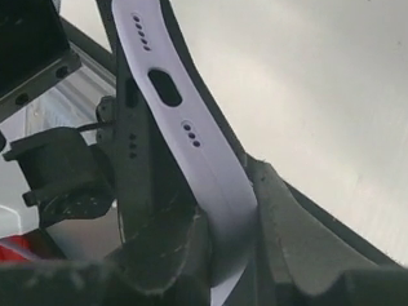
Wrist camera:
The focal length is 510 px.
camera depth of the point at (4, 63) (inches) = 7
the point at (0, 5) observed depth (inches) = 6
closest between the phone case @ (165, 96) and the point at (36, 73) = phone case @ (165, 96)
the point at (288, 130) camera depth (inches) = 16
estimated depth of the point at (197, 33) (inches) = 19
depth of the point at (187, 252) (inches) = 3
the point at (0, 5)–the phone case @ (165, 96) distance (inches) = 3
